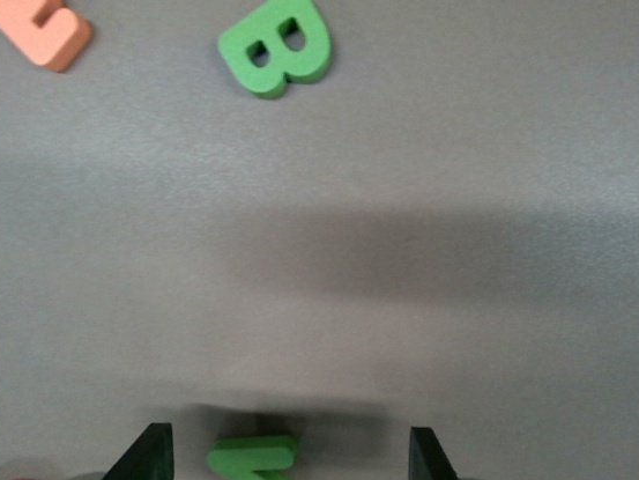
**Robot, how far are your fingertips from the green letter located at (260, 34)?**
0.141m.

